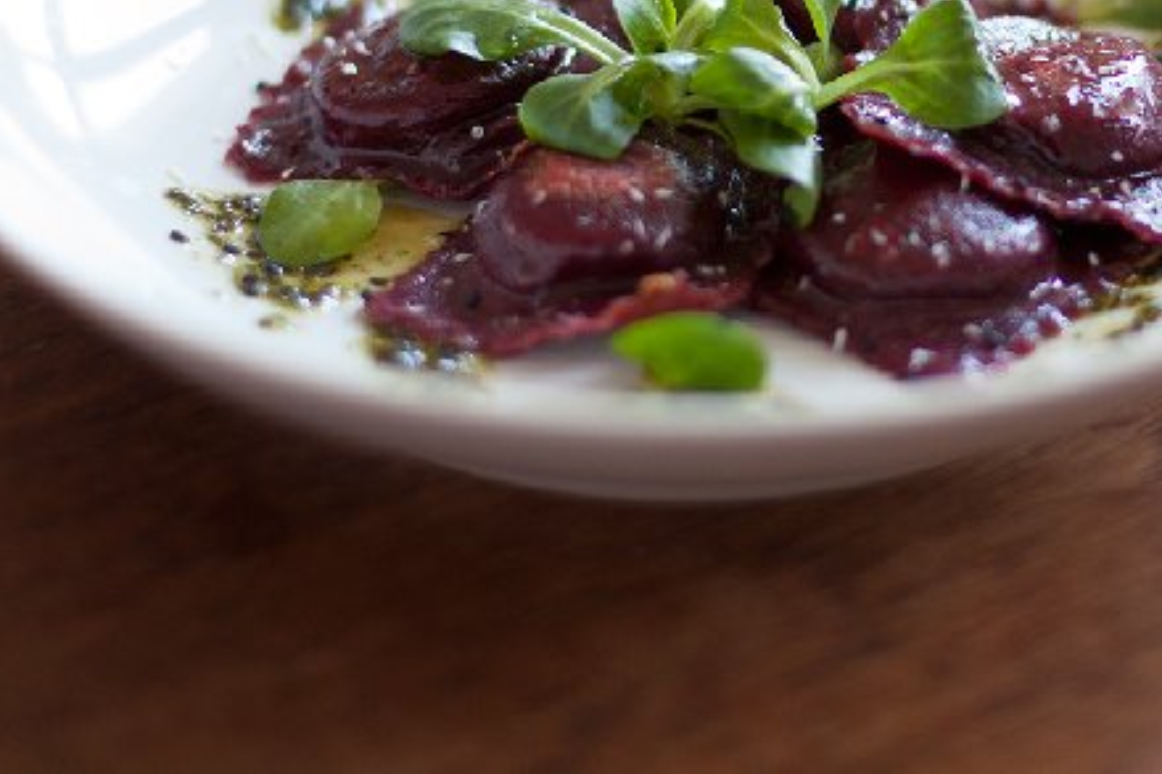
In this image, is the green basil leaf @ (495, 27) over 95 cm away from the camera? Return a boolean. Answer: False
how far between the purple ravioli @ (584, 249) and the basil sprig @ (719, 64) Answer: The estimated distance from the basil sprig @ (719, 64) to the purple ravioli @ (584, 249) is 3.4 cm.
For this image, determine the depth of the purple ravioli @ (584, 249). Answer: In this image, the depth of the purple ravioli @ (584, 249) is roughly 40.5 cm.
